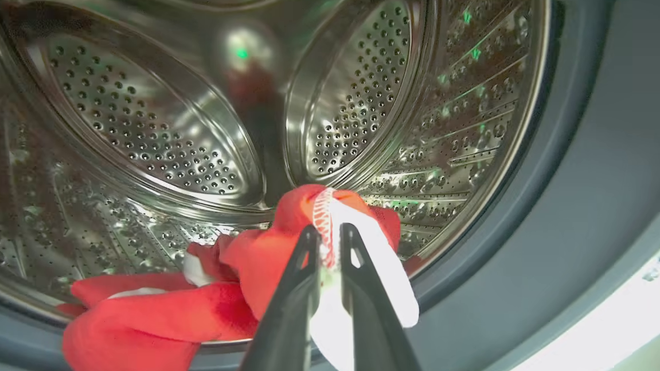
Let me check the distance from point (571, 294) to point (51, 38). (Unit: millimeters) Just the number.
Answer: 434
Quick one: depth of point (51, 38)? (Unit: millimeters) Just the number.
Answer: 248
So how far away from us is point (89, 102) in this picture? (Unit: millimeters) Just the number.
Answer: 290
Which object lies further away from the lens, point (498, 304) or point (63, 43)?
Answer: point (63, 43)
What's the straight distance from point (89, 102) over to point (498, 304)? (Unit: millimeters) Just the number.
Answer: 406
